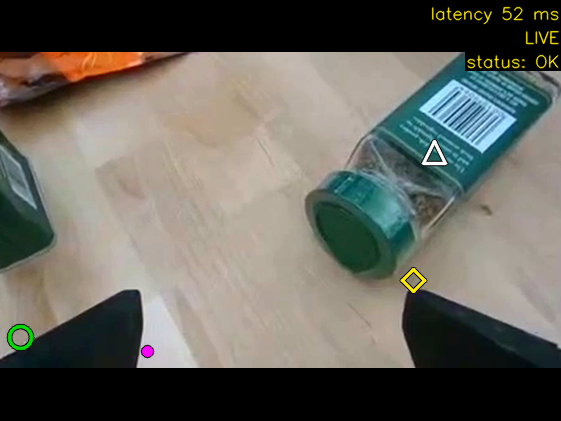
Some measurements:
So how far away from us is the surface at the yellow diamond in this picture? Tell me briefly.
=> It's roughly 197mm from the lens.
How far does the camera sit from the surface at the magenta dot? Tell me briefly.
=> Somewhere near 174mm.
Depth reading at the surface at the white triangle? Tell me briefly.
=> 177mm or so.
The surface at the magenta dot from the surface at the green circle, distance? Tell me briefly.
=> I get 55mm.
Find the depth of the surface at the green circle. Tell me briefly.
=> About 173mm.
